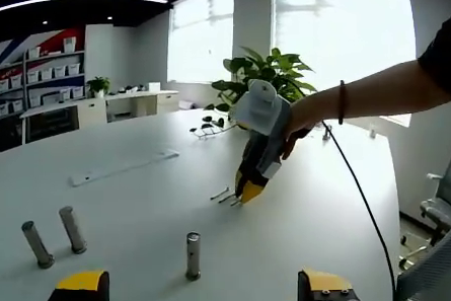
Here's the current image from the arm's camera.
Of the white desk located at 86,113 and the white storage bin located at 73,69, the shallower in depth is the white desk.
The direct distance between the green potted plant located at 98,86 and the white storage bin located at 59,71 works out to 2182 millimetres.
